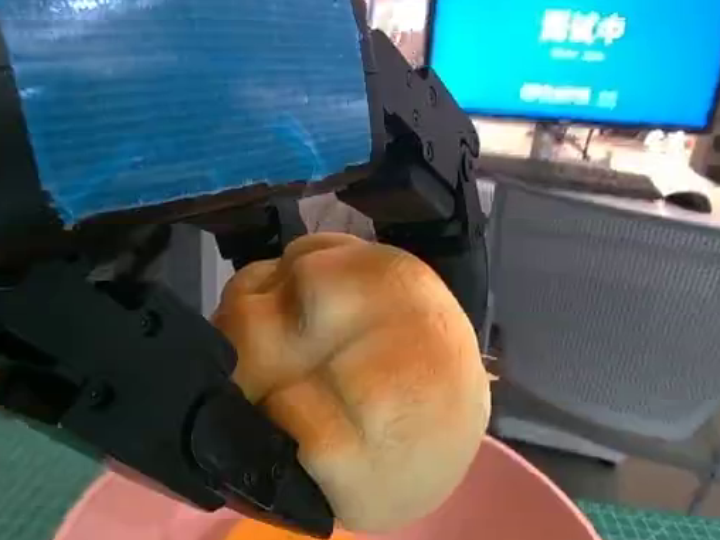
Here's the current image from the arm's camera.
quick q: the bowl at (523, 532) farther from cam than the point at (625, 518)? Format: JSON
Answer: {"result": false}
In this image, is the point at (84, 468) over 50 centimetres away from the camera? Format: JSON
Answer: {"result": false}
